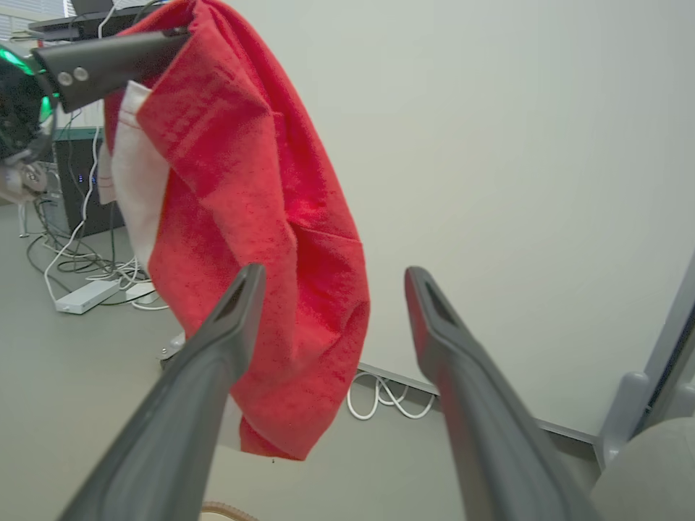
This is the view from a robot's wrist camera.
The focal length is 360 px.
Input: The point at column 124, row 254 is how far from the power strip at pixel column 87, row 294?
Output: around 39.9 cm
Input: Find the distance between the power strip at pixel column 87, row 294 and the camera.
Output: around 114.5 cm
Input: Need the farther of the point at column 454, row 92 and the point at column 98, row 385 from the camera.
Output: the point at column 98, row 385
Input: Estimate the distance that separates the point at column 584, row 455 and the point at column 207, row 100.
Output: around 93.8 cm
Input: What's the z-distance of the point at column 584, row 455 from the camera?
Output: around 73.2 cm
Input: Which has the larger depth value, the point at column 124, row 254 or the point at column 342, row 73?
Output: the point at column 124, row 254
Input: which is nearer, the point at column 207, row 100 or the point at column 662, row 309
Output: the point at column 207, row 100
